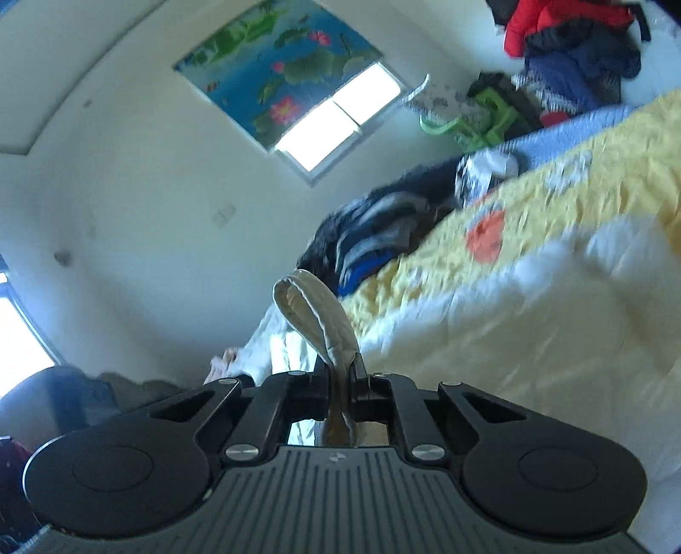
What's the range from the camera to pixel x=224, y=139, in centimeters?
I'd estimate 195.2 cm.
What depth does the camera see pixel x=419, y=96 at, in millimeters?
Approximately 1751 mm.
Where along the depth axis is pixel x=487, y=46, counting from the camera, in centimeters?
Estimated at 162.4 cm.
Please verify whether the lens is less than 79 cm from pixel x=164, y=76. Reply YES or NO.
NO
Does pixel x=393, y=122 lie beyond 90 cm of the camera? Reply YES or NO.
YES
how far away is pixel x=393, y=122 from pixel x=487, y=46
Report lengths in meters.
Best guess: 0.995 m.
